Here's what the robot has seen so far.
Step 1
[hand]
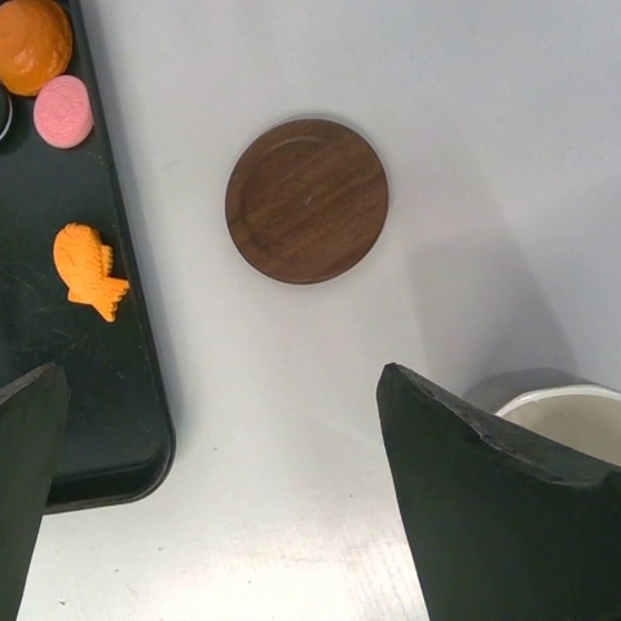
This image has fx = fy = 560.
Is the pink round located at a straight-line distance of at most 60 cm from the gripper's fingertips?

yep

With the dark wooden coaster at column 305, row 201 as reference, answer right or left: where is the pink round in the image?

left

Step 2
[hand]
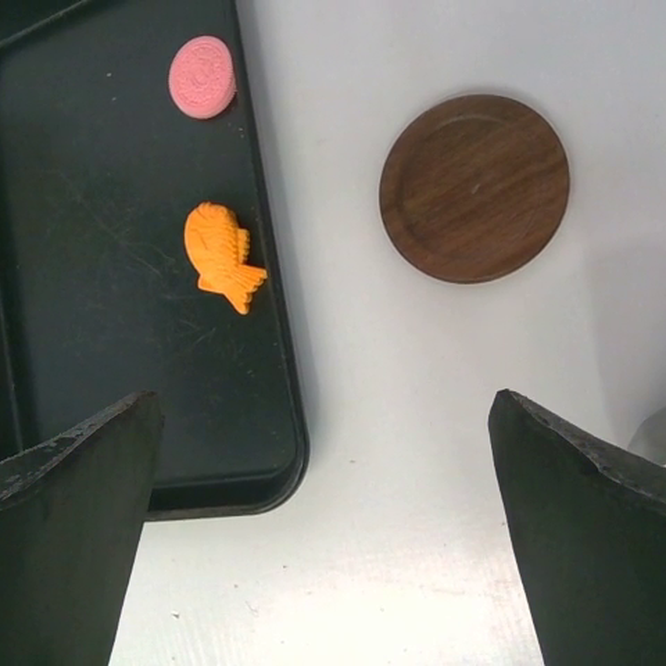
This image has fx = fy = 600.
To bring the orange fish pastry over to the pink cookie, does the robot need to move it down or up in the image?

up

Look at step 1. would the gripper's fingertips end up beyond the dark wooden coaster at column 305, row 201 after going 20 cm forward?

yep

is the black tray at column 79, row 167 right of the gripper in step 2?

nope

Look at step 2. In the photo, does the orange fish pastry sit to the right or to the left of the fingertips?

left

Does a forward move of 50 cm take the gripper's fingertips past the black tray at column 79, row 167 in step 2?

yep

